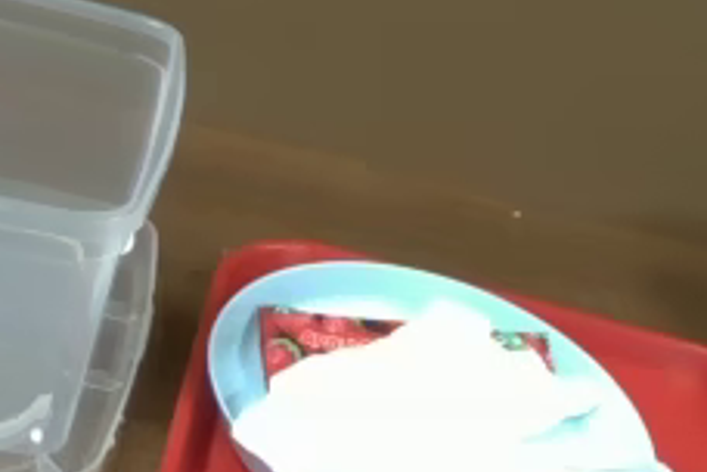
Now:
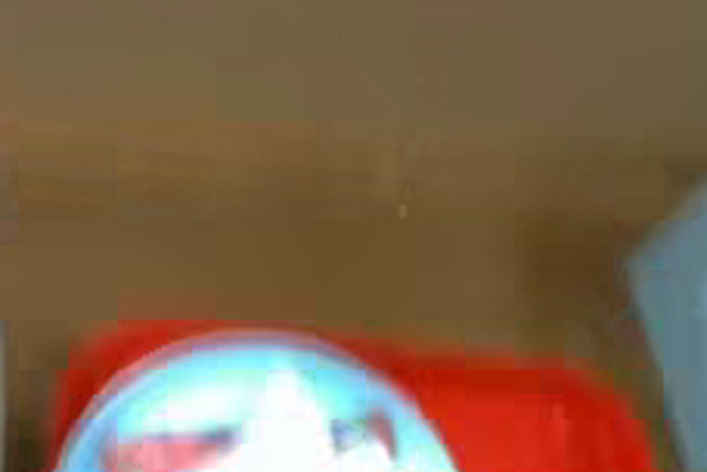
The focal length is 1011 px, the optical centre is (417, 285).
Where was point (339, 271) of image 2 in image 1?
[481, 265]
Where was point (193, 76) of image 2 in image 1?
[352, 86]
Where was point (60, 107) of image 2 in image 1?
[226, 110]
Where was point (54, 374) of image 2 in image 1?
[211, 275]
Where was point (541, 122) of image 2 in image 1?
[666, 175]
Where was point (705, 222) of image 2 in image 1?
out of view
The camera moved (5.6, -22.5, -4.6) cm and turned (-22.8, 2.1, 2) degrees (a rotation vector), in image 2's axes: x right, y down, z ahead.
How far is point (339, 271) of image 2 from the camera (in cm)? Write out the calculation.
Match in image 1: (481, 265)
Lens distortion: small
Corrected for the turn = (481, 265) rotated by (22.8, -2.1, -2) degrees = (439, -165)
Disparity in y = -165 − 271 = -436 px
Pixels from centre = -165 − 285 = -450 px
Depth = (focal length × move down − pixels from centre × move ahead) / disparity = (1011 × (-22.5) − (-450) × (-4.6)) / (-436) = (-22747.5 − 2070) / (-436) = -24817.5 / (-436) = 56.9 cm
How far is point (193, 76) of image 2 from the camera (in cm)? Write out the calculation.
Match in image 1: (352, 86)
Lens distortion: small
Corrected for the turn = (352, 86) rotated by (22.8, -2.1, -2) degrees = (283, -393)
Disparity in y = -393 − 76 = -469 px
Pixels from centre = -393 − 285 = -678 px
Depth = (focal length × move down − pixels from centre × move ahead) / disparity = (1011 × (-22.5) − (-678) × (-4.6)) / (-469) = (-22747.5 − 3118.8) / (-469) = -25866.3 / (-469) = 55.2 cm
